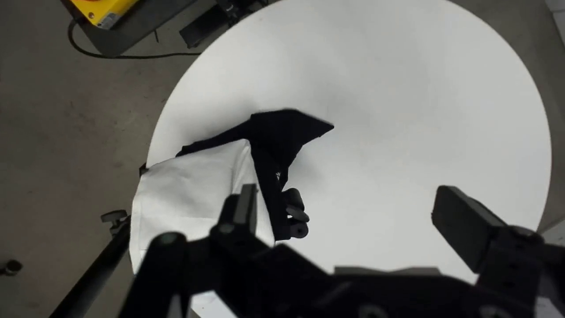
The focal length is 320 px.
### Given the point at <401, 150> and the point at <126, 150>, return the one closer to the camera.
The point at <401, 150>

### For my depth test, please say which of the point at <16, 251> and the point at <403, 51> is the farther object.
The point at <16, 251>

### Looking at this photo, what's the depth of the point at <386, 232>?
29.3 inches

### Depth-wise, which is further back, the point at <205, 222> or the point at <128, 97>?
The point at <128, 97>

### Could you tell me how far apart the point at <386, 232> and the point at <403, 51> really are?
15.6 inches

